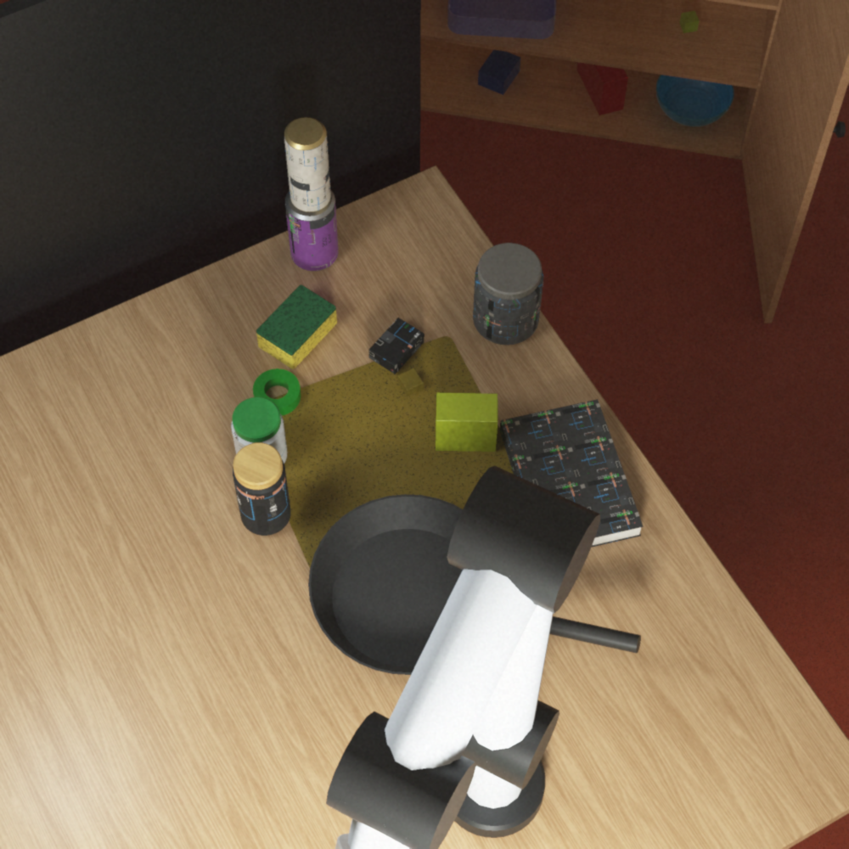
Calculate the distance from the can near (312, 235) to the sponge near (296, 326). Give it in m.
Roughly 0.13 m.
Calculate the distance from the box near (466, 422) to point (145, 591). Give it in m.
Roughly 0.45 m.
Calculate the distance from point (415, 638) to point (329, 323). Give it in m.
Roughly 0.46 m.
Calculate the distance from point (612, 394) to point (76, 704). Give it in m.
Roughly 1.43 m.
Calculate the distance from point (643, 430) to point (519, 273). Give it in m.
Roughly 0.99 m.
I want to know how far the box near (466, 422) is from the camera. Give it in m.
It's 2.15 m away.
